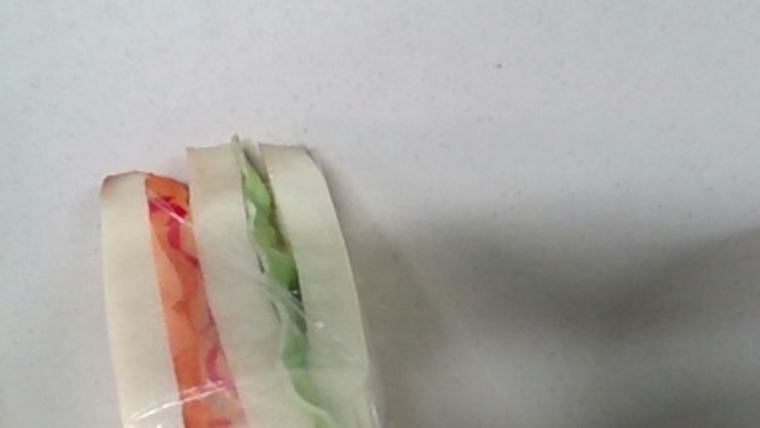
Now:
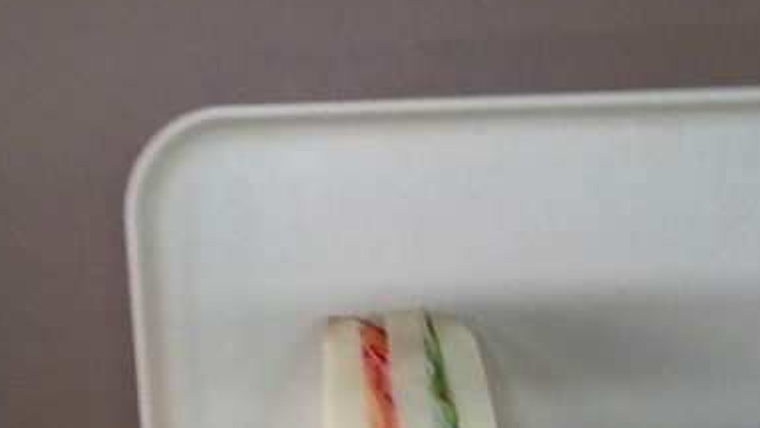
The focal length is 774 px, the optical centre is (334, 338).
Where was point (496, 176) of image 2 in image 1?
out of view
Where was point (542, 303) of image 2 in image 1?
[394, 97]
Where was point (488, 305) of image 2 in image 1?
[322, 110]
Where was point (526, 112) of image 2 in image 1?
out of view
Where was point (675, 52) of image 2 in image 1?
out of view
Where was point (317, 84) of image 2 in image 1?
out of view
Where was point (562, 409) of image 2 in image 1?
[442, 243]
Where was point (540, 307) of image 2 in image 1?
[392, 103]
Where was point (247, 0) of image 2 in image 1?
out of view
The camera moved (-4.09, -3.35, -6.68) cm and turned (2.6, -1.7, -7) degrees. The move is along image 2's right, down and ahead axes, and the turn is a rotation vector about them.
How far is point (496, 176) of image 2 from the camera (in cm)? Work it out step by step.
Match in image 1: out of view, so can't triangulate
Depth ≈ 23.9 cm
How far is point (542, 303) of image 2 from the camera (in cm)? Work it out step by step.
Match in image 1: (394, 97)
Lens distortion: small
Corrected for the turn = (394, 97) rotated by (-2.6, 1.7, 7) degrees = (443, 145)
Shift in y = 145 − 303 = -158 px
Pixels from centre = 145 − 338 = -193 px
Depth = (focal length × move down − pixels from centre × move ahead) ÷ shift = (774 × (-3.35) − (-193) × (-6.68)) ÷ (-158) = (-2592.9 − 1289.24) ÷ (-158) = -3882.14 ÷ (-158) = 24.6 cm
